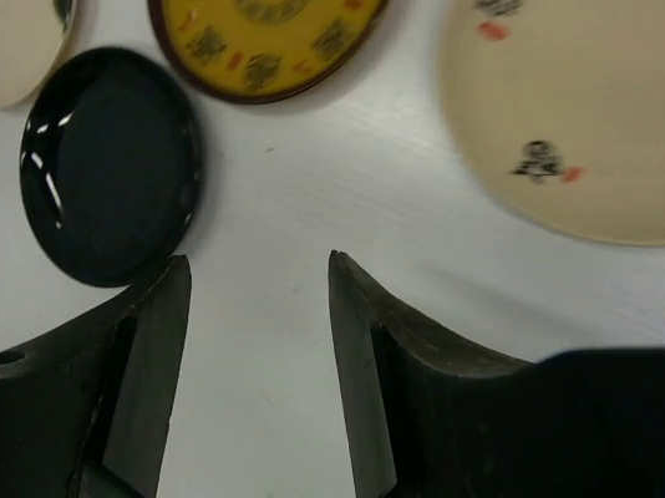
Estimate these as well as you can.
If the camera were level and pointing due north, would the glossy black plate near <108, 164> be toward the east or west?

west

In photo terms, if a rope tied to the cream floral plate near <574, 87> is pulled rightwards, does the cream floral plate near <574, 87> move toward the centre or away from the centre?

away from the centre

